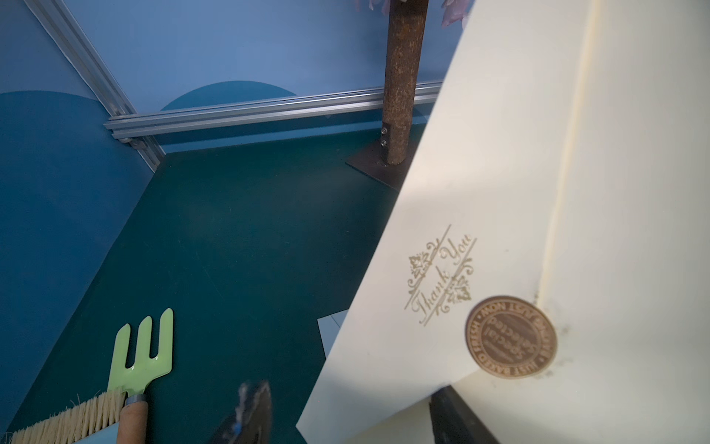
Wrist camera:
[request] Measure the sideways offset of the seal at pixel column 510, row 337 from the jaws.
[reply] About 0.046 meters right.
